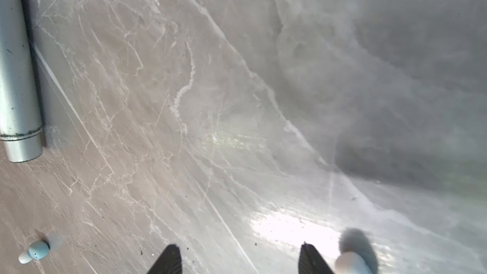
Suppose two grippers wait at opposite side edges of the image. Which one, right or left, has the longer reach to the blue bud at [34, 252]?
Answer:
right
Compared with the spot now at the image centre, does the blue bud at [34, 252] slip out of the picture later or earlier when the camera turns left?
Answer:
later
